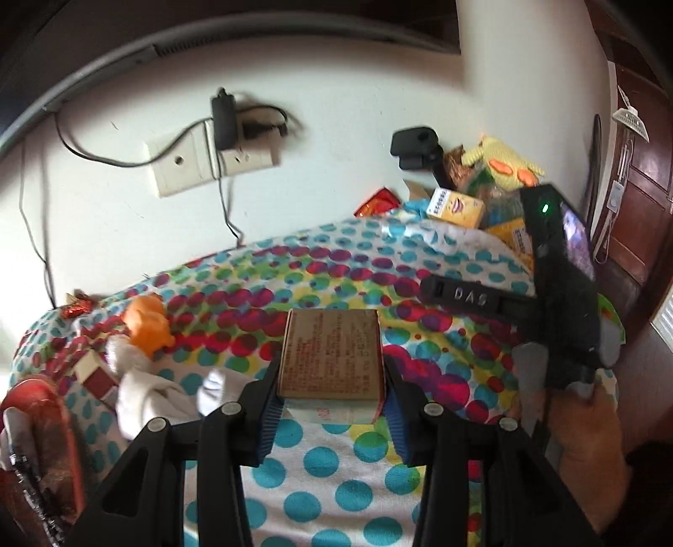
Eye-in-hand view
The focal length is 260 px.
So how far away from us is the orange toy at column 148, row 323 in this picture? -> 8.4 inches
Tell me how far into the scene the wall socket at column 210, row 162 sits, measured from the camera. -> 11.7 inches
Depth estimate for the brown cardboard box at column 332, row 356, please. -> 4.1 inches
Would the polka-dot cover at column 337, row 463 be farther from the viewpoint than the spot at column 483, row 453? -> Yes
How far is the spot at column 187, row 215 from where the picture was taken? -> 13.0 inches
